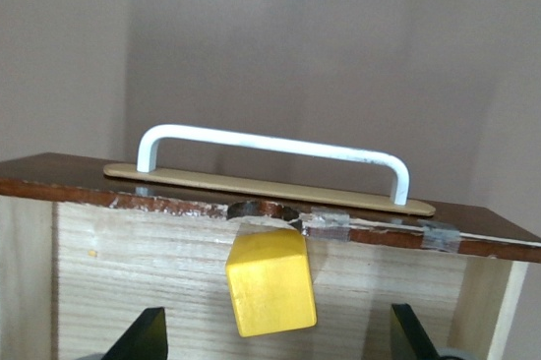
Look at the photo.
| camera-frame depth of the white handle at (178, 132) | 0.222 m |
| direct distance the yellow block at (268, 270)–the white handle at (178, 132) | 0.096 m |
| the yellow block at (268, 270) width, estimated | 0.048 m |
